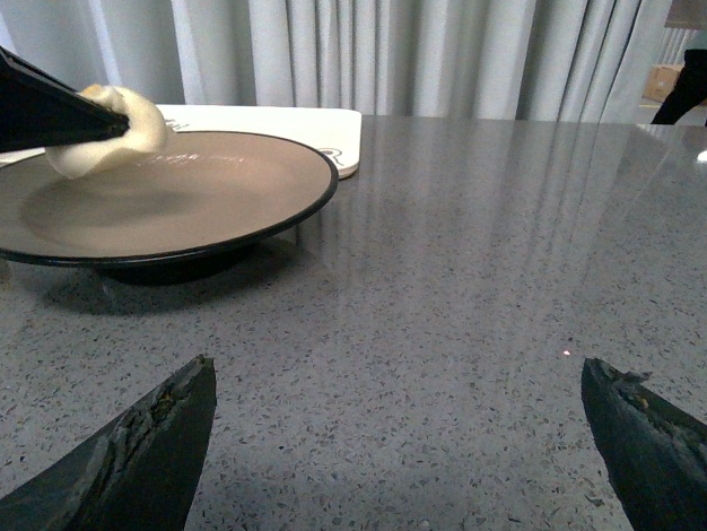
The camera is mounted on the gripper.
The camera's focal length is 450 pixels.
From the camera, how far is the bun? In centimeters, please. Tell me briefly.
I'd say 26cm.
Need the farther of pixel (694, 498) and the plate at (194, 185) from the camera. Tell me briefly.
My answer is the plate at (194, 185).
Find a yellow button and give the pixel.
There isn't a yellow button in this view.
